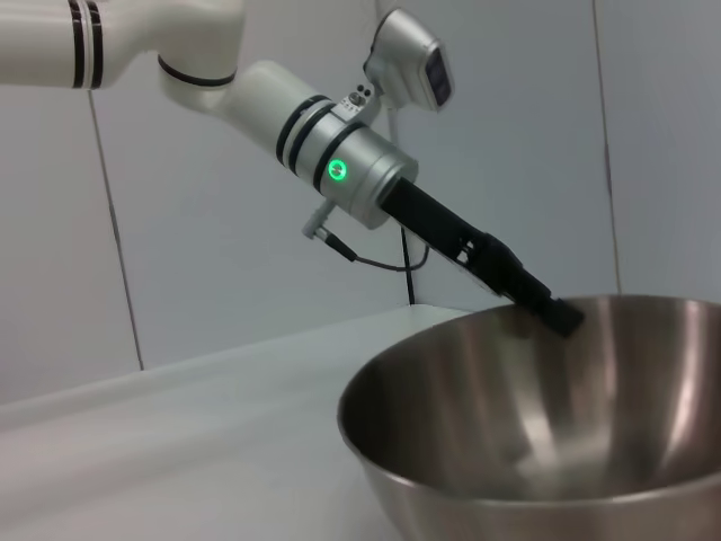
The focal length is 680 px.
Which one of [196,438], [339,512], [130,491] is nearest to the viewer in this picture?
[339,512]

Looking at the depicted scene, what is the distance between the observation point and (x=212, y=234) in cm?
90.0

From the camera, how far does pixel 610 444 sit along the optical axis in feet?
1.317

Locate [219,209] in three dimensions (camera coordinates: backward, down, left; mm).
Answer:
(-903, -83, 197)

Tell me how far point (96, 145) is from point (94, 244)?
0.387ft

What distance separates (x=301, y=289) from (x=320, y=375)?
252 millimetres

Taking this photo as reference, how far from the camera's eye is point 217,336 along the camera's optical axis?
91.2 cm

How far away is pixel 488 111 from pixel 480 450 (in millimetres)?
535

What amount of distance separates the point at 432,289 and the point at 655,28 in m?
0.495

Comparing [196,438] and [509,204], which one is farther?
[509,204]

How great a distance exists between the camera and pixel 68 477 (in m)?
0.542

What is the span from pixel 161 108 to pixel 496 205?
1.435 ft

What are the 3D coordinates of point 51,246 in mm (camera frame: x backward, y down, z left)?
(-811, -30, 373)

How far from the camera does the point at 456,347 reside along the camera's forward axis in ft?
1.419

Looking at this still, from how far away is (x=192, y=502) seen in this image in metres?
0.467

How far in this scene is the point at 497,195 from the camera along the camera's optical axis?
33.70 inches

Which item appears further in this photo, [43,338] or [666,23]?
[43,338]

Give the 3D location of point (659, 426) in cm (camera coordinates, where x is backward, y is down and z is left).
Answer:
(-38.9, 8.7, -16.5)

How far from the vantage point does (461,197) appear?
921mm

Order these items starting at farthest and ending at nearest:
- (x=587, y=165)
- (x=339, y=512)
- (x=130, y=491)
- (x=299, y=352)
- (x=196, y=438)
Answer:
1. (x=299, y=352)
2. (x=587, y=165)
3. (x=196, y=438)
4. (x=130, y=491)
5. (x=339, y=512)

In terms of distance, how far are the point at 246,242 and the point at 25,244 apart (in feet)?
0.865

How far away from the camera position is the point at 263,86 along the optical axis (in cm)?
47.1

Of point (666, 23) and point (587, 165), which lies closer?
point (666, 23)
